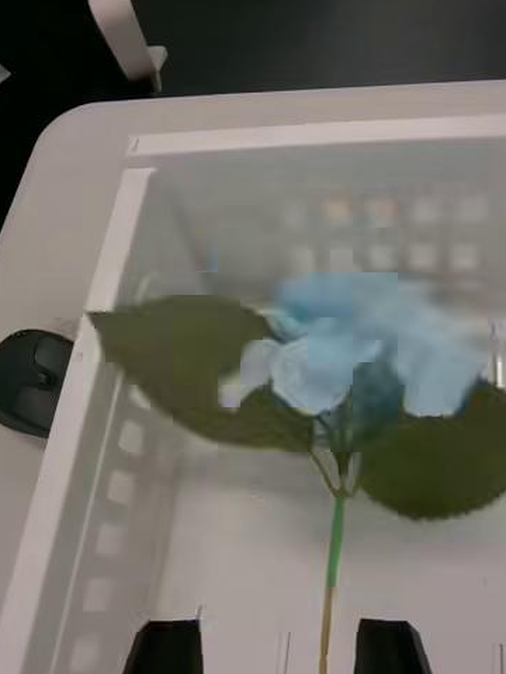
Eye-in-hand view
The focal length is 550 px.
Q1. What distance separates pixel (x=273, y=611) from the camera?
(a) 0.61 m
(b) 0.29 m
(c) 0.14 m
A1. b

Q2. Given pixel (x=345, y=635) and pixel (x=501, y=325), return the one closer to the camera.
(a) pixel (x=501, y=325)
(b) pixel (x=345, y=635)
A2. b

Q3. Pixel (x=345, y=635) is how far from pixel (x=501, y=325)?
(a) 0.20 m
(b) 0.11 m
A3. a

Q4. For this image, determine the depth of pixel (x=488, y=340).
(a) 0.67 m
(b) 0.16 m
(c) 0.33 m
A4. c

